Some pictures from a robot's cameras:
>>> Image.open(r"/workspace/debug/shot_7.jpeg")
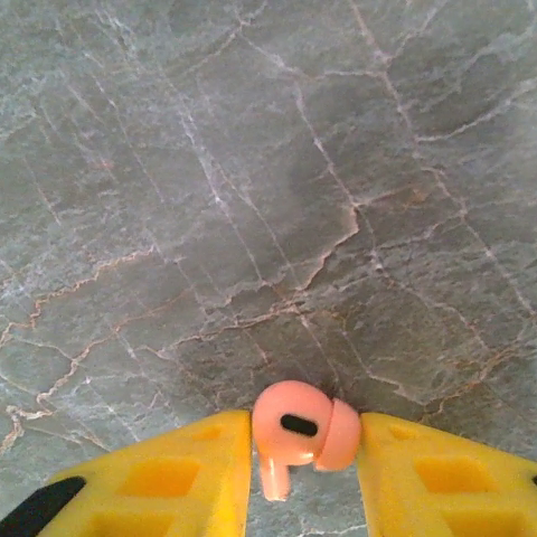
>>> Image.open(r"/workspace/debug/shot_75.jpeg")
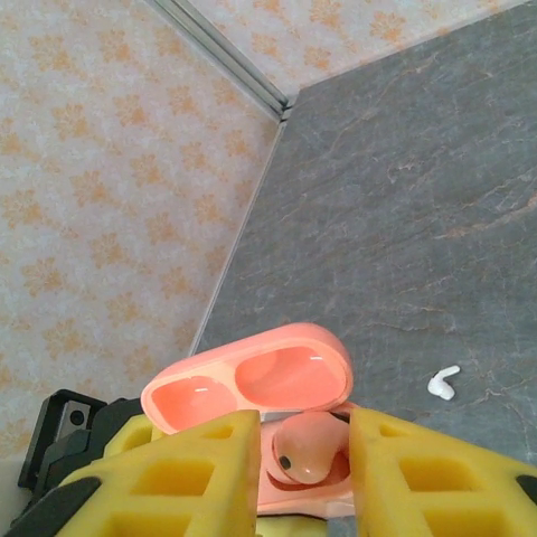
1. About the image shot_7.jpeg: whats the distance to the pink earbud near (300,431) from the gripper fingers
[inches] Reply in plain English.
About 0.4 in straight-line.
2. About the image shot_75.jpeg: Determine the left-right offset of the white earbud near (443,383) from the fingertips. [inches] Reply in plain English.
It's 4.7 in to the right.
